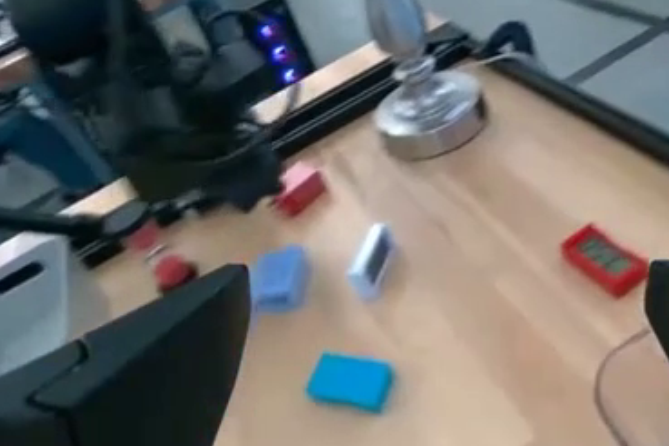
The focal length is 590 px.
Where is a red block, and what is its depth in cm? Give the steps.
Pixel: (303, 185)
Endpoints: (277, 208), (317, 168)
Apparent span = √((317 - 277)² + (208 - 168)²) = 57 px
True span ≈ 6.2 cm
Distance from the camera = focal length × true span / apparent span = 590 × 6.2 / 57 = 64.2 cm
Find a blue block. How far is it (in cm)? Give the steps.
Pixel: (352, 379)
Endpoints: (345, 403), (355, 358)
Apparent span = √((355 - 345)² + (403 - 358)²) = 46 px
True span ≈ 3.3 cm
Distance from the camera = focal length × true span / apparent span = 590 × 3.3 / 46 = 42.3 cm
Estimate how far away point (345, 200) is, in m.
0.65
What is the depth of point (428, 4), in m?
3.13
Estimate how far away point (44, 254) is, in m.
0.63
